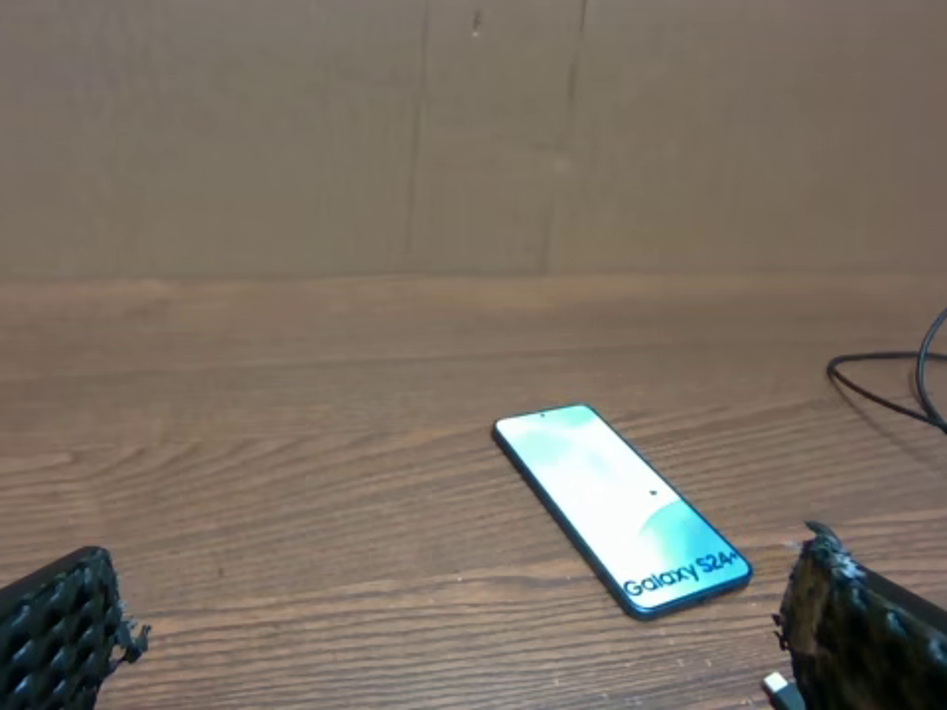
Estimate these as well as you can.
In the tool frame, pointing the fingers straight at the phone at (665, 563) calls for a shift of 11.7 cm to the right and 16.3 cm down.
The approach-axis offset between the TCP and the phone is 17.3 cm.
